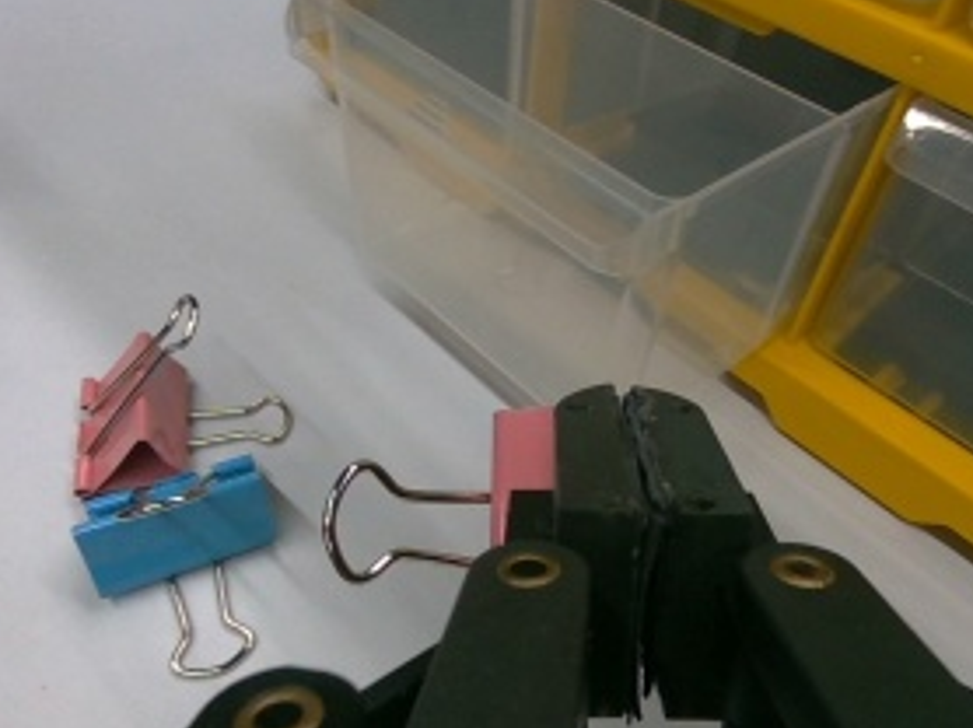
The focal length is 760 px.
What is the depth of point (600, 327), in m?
0.170
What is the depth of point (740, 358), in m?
0.225
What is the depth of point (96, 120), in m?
0.322
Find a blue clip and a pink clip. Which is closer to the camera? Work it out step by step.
Blue clip: at (159, 530), depth ≈ 17.7 cm
Pink clip: at (519, 425), depth ≈ 11.2 cm
Depths: 11.2 < 17.7
Closer: pink clip
